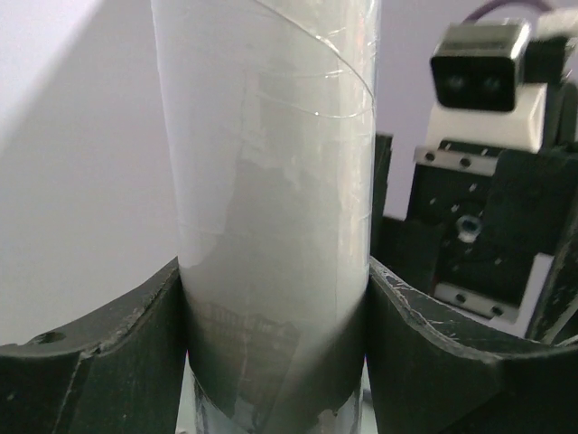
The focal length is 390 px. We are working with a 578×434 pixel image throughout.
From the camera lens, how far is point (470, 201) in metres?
0.217

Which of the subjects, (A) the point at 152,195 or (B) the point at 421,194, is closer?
(B) the point at 421,194

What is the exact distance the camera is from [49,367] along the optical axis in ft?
0.174

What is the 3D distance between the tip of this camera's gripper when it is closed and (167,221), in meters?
0.799

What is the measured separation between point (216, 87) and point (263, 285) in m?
0.049

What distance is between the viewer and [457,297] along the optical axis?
0.745ft

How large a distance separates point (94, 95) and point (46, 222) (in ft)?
0.806

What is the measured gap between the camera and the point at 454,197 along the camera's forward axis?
222 mm

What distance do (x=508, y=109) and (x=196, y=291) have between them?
186mm

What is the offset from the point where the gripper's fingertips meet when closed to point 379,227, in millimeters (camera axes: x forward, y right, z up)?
(89, 59, 12)

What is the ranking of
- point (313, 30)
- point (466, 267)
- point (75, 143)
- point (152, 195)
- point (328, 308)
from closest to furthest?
point (313, 30), point (328, 308), point (466, 267), point (75, 143), point (152, 195)

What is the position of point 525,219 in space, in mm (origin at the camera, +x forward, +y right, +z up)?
(196, 119, -1)

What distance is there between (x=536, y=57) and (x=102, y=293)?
31.12 inches

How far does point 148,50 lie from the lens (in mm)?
800

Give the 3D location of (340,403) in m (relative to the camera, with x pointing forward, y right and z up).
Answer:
(0.119, 0.016, -0.057)

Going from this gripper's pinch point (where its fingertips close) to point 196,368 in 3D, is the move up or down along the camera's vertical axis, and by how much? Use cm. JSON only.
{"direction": "down", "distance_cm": 2.9}

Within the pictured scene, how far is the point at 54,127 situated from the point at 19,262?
23.2 cm

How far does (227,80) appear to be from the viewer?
8.5cm

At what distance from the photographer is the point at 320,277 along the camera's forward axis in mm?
101

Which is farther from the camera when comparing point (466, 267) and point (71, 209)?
point (71, 209)

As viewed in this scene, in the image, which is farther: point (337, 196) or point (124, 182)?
point (124, 182)

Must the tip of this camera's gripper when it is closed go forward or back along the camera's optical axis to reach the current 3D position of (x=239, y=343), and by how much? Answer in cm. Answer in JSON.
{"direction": "back", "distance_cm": 4.4}

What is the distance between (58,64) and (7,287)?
375 mm

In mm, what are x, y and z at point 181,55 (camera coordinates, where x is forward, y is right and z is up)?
(88, -24, 37)

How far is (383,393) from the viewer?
117 millimetres

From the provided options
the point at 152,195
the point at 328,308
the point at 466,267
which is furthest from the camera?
the point at 152,195

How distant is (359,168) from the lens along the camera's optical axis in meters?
0.100
